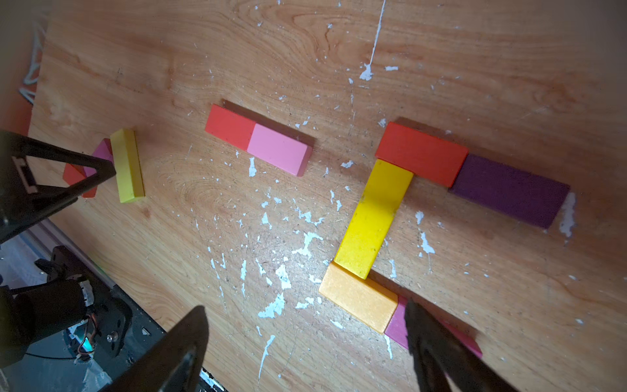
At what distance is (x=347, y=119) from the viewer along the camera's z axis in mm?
202

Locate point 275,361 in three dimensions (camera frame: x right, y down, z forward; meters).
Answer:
(-0.032, 0.165, 0.228)

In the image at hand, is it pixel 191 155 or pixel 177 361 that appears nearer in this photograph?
pixel 177 361

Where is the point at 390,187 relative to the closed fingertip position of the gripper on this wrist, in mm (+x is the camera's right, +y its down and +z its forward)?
(66, -53, 80)

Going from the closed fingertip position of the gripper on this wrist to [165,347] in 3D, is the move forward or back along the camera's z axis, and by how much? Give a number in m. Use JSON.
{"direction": "back", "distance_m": 0.024}

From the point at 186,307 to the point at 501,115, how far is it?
1.191ft

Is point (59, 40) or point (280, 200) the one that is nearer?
point (280, 200)

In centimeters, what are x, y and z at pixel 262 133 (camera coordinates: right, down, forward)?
(-4.3, -5.3, 21.5)

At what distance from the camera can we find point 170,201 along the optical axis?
28.0cm

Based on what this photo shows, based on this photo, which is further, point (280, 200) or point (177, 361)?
point (280, 200)

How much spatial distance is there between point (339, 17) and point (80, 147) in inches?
16.76

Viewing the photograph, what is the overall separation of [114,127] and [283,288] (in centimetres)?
32.7

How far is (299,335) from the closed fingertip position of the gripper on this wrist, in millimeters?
149

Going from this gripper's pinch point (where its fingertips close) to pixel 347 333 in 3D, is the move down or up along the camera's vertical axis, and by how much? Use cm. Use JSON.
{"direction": "down", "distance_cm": 7.1}

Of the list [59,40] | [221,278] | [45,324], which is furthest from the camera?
[59,40]

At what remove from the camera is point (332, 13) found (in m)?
0.207

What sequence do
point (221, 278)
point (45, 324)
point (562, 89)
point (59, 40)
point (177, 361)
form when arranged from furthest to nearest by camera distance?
point (59, 40) → point (45, 324) → point (221, 278) → point (562, 89) → point (177, 361)

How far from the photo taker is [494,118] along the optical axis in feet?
0.536

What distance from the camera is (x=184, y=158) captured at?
0.893ft

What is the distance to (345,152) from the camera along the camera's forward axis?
20.2 cm

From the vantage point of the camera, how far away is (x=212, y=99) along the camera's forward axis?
0.256 meters

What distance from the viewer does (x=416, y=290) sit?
182 mm

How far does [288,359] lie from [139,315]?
23.0 centimetres

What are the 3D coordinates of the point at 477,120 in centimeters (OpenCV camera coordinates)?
(13.0, -5.1, 16.7)

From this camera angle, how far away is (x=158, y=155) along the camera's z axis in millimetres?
288

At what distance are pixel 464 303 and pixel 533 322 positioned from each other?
41mm

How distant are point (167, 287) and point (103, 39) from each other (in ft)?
1.164
